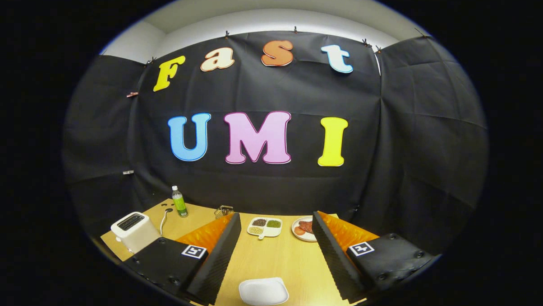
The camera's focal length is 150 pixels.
Operator: Checking: how far is the spot at (284, 71) from my camera right now, in m?
Robot: The distance between the lens and the spot at (284, 71) is 0.745 m.
Operator: depth check: the wooden table at (273, 258) beyond the round plate at (296, 225)? (yes/no)
Robot: No
Operator: Measure the wooden table at (273, 258) to the spot at (345, 58), straight line. Answer in m.
Robot: The wooden table at (273, 258) and the spot at (345, 58) sit about 1.330 m from each other.
Operator: how about the green bottle at (180, 201), is it farther than 1 m from the camera
(yes/no)
Robot: No
Operator: Give me the depth of the spot at (312, 201). Answer in m.
Robot: Along the camera's viewing axis, the spot at (312, 201) is 0.814 m out.
Operator: How far apart, point to point, are the spot at (284, 240) and the green bottle at (180, 201), in m?
Robot: The distance of the spot at (284, 240) from the green bottle at (180, 201) is about 0.585 m.
Operator: From where this photo was taken, how far away is the spot at (289, 207), in m?
Robot: From the viewpoint of this photo, the spot at (289, 207) is 0.820 m away.
